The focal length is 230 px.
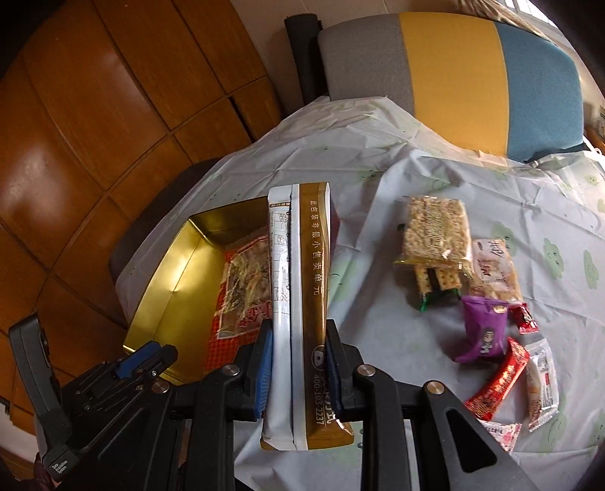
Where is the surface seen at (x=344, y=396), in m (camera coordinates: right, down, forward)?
(0.016, 0.045, 0.069)

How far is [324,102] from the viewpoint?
75.8cm

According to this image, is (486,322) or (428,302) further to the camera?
(428,302)

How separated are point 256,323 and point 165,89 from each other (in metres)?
1.074

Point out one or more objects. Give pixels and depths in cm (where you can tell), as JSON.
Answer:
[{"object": "red bar", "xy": [499, 382]}, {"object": "white tablecloth", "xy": [416, 170], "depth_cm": 31.9}, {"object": "long gold-and-white snack packet", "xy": [303, 302], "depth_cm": 11.5}, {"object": "rice-crisp pack", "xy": [435, 230], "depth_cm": 21.0}, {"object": "purple packet", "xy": [482, 329], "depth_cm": 14.6}, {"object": "box", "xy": [170, 272], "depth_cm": 36.5}]

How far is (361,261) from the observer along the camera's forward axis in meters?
0.270

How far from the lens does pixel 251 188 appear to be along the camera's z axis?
0.476 m

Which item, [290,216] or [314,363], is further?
[290,216]

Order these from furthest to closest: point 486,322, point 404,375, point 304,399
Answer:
point 404,375 > point 486,322 > point 304,399

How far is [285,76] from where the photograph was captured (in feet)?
3.461

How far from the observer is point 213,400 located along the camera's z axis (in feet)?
0.202

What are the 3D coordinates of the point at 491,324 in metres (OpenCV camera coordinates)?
(0.168, 0.053, 0.143)

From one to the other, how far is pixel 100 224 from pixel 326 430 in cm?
98.7

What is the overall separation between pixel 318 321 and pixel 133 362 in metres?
0.194

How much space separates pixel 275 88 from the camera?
45.38 inches

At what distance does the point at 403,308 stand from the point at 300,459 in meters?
0.181

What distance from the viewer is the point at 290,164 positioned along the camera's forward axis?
1.551 ft

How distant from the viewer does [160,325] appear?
12.95 inches
